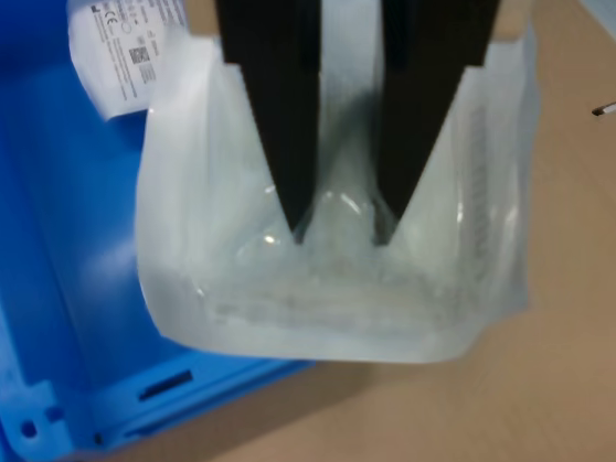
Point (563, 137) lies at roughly 40.4 cm from the camera.
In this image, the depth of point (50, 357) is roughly 25.2 cm.
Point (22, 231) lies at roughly 29.3 cm from the camera.
